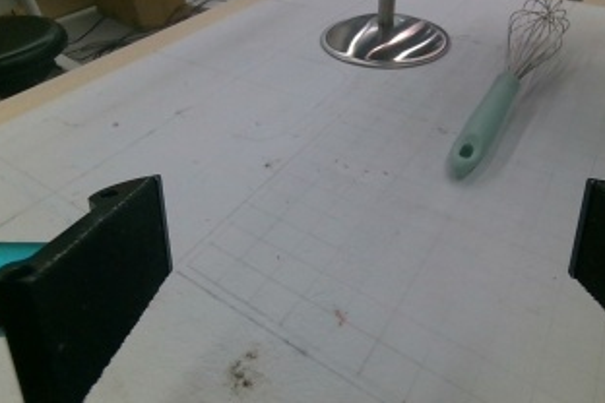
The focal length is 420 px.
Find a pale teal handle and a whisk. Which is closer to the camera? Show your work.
Pale teal handle: pixel (472, 146), depth ≈ 30.5 cm
Whisk: pixel (538, 24), depth ≈ 51.9 cm
Compare the depths: 30.5 < 51.9
Closer to the camera: pale teal handle
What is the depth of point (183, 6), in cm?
221.3
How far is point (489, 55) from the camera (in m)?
0.457
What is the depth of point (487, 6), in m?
0.569
